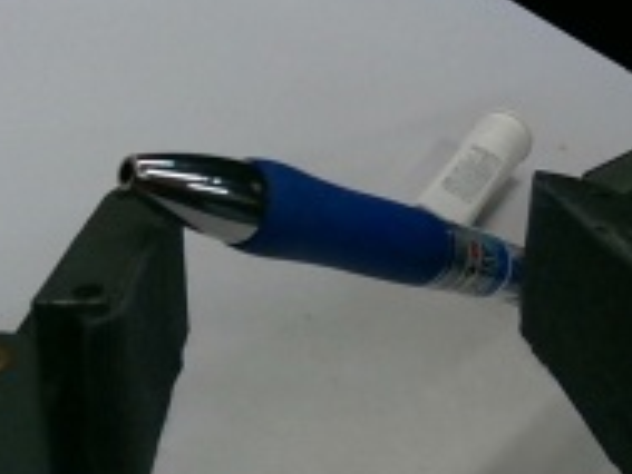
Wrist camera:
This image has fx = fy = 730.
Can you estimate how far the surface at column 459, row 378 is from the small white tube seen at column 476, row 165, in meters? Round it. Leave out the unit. 0.09
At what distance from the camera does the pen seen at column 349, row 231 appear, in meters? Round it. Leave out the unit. 0.10
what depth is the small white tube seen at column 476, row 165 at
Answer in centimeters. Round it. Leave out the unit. 27
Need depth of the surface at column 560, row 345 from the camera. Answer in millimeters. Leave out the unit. 94
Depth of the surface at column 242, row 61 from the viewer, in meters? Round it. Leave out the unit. 0.32
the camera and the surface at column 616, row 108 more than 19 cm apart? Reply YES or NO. YES
